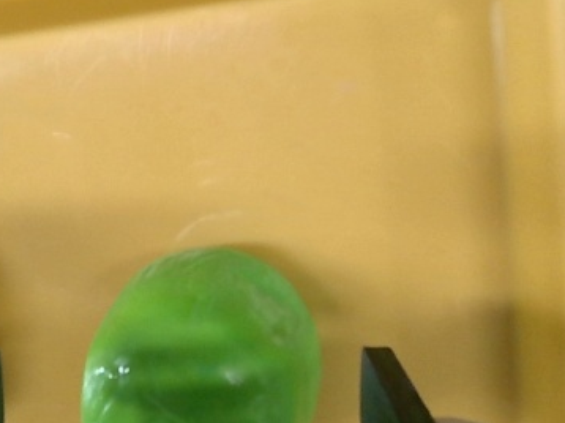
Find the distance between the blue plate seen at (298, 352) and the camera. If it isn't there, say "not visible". not visible
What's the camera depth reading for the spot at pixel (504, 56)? roughly 199 mm
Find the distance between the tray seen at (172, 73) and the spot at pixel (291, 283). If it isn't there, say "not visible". roughly 87 mm
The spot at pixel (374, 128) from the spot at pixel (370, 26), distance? roughly 34 mm
